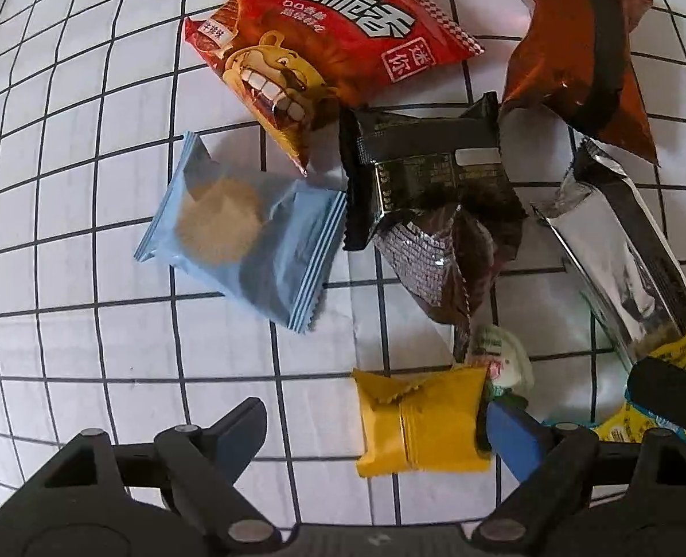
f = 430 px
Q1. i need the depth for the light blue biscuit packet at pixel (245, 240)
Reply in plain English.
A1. That's 170 mm.

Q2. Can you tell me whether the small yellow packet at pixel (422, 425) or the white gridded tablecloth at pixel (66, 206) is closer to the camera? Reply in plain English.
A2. That's the small yellow packet.

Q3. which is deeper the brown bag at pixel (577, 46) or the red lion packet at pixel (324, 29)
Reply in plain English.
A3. The red lion packet.

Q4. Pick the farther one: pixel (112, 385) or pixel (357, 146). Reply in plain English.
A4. Pixel (112, 385).

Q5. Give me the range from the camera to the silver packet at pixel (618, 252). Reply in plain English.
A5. Around 149 mm.

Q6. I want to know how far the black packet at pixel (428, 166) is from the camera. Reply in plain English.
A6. About 148 mm.

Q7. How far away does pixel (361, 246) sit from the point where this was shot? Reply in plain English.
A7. Approximately 159 mm.

